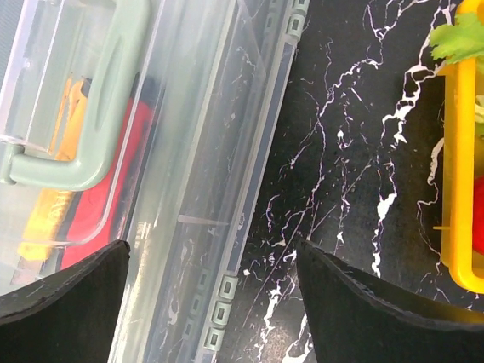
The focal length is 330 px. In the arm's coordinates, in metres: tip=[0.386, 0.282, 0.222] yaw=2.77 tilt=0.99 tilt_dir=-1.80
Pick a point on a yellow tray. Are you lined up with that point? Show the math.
Yellow tray: pixel (452, 187)
Spot straight below the gripper: (258, 245)
Offset right in the picture ≈ 0.168 m
Offset up in the picture ≈ 0.046 m
Picture right, in the arm's axes = (cos(yaw), sin(yaw)) = (cos(2.77), sin(2.77)) = (-0.932, 0.363)
Picture up, in the arm's axes = (-sin(yaw), cos(yaw)) = (-0.363, -0.932)
Move = offset right × picture right + offset up × picture up = 0.168 × (-0.932, 0.363) + 0.046 × (-0.363, -0.932) = (-0.173, 0.018) m
Goal = tip + move = (0.386, 0.282) + (-0.173, 0.018) = (0.213, 0.300) m
Length of the move = √((-0.173)² + 0.018²) = 0.174 m
Lined up (within 0.02 m)? 0.174 ≥ 0.02, so no
